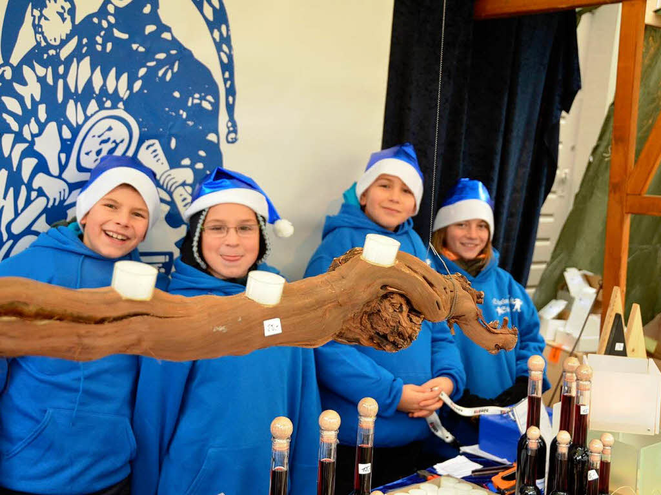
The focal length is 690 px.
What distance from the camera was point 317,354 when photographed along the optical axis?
7.10 feet

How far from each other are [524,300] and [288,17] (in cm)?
138

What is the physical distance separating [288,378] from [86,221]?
696 mm

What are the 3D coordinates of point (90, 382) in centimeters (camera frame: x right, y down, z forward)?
(-59, 33, 171)

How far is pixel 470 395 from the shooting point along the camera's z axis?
2.33 metres

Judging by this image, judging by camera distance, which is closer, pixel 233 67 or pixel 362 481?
pixel 362 481

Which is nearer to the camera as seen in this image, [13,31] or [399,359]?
[13,31]

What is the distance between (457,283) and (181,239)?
4.37 ft

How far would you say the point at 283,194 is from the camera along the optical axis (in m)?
2.51

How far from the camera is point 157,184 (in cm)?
207

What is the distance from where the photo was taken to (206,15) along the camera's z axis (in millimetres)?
2195

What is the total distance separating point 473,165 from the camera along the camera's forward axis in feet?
10.2

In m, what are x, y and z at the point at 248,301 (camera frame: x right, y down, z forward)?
(-0.10, 0.06, 0.83)

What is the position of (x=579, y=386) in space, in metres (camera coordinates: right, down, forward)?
(0.53, 0.30, 1.48)

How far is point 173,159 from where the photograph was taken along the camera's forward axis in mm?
2205

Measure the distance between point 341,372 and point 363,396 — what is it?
0.10 m

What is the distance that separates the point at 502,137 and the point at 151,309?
8.57 feet

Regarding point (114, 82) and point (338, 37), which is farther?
point (338, 37)

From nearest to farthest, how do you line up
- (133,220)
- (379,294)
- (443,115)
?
(379,294), (133,220), (443,115)

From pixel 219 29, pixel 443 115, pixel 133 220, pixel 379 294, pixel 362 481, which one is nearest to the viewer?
pixel 379 294

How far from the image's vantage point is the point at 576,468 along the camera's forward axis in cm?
149

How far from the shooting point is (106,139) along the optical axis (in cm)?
205

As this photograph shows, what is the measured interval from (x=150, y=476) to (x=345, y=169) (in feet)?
4.51
